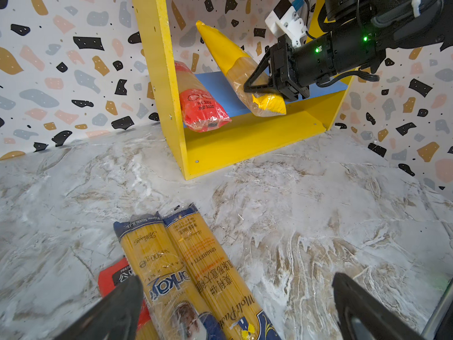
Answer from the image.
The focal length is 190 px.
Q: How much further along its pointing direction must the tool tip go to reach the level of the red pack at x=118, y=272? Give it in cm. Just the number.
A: 13.9
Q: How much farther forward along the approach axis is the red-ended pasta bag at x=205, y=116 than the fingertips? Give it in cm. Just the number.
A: 26.3
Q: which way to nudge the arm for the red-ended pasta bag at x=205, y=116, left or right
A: left
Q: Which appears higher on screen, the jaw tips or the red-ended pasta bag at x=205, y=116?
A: the red-ended pasta bag at x=205, y=116
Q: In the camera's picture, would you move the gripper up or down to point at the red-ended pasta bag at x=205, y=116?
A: up
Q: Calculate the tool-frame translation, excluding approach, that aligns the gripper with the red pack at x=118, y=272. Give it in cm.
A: left: 17.8, down: 15.6
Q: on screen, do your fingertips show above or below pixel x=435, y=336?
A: above
